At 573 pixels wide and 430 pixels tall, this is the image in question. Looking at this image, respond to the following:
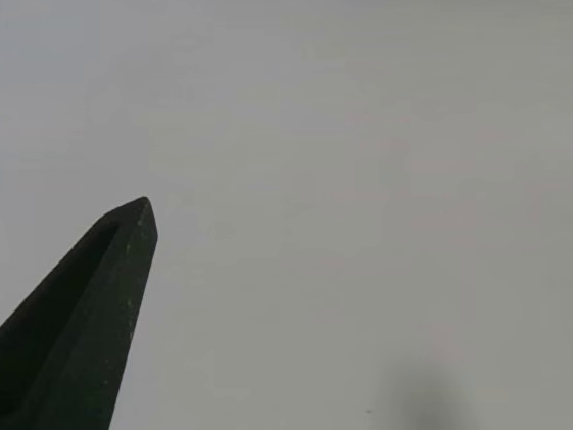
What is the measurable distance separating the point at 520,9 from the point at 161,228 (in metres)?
0.227

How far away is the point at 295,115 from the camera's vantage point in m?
0.308

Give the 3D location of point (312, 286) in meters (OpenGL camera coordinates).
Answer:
(0.009, -0.025, -0.231)

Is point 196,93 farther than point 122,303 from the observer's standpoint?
Yes

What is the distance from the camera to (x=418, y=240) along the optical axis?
23.9 centimetres

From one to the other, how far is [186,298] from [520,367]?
11.5 cm

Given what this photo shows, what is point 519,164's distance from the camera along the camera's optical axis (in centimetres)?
26.0

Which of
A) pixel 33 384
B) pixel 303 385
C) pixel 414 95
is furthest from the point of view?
pixel 414 95

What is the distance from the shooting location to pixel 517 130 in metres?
0.277

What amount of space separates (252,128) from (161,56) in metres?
0.091

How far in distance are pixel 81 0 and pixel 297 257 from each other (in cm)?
27.5

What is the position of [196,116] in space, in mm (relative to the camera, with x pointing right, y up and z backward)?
(-41, 46, -318)

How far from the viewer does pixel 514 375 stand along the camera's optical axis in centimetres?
19.3

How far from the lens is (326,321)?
0.719ft

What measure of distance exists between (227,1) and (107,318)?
0.336 m

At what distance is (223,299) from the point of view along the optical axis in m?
0.233

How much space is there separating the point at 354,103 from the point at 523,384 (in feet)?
0.527

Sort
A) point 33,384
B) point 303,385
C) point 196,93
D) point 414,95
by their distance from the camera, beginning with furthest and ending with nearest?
point 196,93 → point 414,95 → point 303,385 → point 33,384

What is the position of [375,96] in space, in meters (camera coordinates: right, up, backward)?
(0.042, 0.056, -0.309)

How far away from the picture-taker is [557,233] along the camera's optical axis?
0.231 metres

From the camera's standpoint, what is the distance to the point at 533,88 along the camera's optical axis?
0.297 metres

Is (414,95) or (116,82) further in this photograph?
(116,82)
